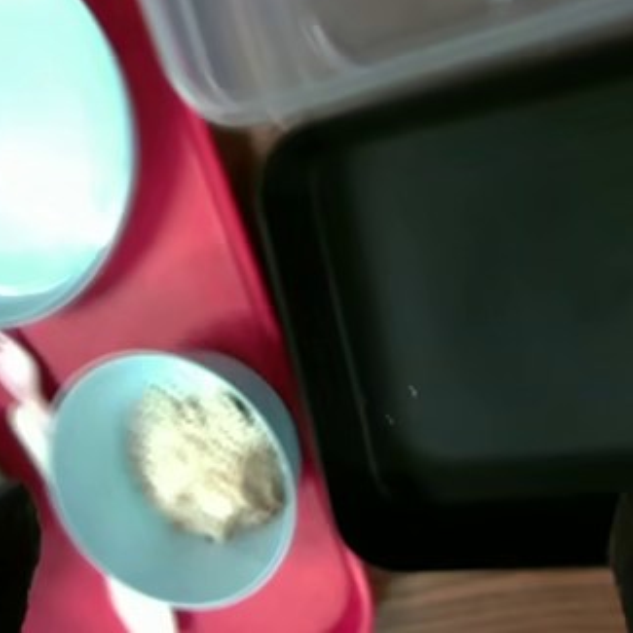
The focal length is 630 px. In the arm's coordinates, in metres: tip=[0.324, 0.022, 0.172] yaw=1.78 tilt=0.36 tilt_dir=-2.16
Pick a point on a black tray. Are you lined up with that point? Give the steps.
Black tray: at (608, 256)
Where the gripper would land: (434, 290)
Gap right in the image ≈ 0.067 m
Gap up in the image ≈ 0.017 m
Image right, in the arm's axes = (cos(yaw), sin(yaw)) = (cos(1.78), sin(1.78)) = (-0.208, 0.978)
Image up, in the arm's axes = (-sin(yaw), cos(yaw)) = (-0.978, -0.208)
Move = gap right · image right + gap up · image up = 0.067 · (-0.208, 0.978) + 0.017 · (-0.978, -0.208) = (-0.031, 0.062) m
Goal = tip + move = (0.324, 0.022) + (-0.031, 0.062) = (0.293, 0.084) m
Length of the move = √((-0.031)² + 0.062²) = 0.069 m
Lined up (within 0.02 m)? 0.069 ≥ 0.02, so no
